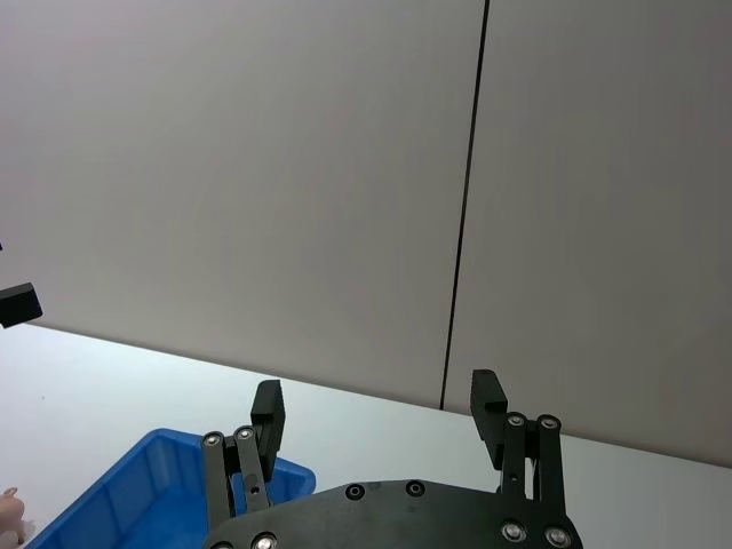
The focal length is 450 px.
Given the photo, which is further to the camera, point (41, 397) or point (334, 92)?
point (41, 397)

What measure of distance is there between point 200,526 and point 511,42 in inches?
21.27

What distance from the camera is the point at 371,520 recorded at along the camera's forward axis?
0.104 metres

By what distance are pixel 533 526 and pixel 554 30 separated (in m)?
0.434

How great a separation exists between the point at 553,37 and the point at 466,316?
0.991 feet

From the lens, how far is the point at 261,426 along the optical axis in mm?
156

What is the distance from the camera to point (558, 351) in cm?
51.8

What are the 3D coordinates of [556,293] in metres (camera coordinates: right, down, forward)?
(0.212, 0.020, 0.493)

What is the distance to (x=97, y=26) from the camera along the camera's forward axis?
526 millimetres

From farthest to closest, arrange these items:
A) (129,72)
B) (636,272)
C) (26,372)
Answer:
1. (26,372)
2. (129,72)
3. (636,272)

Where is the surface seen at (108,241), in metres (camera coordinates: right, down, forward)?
(-0.365, -0.047, 0.638)

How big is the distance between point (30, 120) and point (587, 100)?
26.78 inches

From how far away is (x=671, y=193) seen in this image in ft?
1.382

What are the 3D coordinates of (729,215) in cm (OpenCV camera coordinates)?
(33.7, -5.5, 41.2)

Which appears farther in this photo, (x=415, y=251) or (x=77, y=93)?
(x=77, y=93)

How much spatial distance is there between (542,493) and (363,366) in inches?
19.15

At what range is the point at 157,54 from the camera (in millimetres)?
522

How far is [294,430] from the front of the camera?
1.777ft

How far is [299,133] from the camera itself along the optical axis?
0.513 m

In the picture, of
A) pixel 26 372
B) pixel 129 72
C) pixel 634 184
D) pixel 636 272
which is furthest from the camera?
pixel 26 372

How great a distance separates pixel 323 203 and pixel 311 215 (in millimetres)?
23

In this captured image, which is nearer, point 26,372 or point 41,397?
point 41,397

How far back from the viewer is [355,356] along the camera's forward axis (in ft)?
1.988
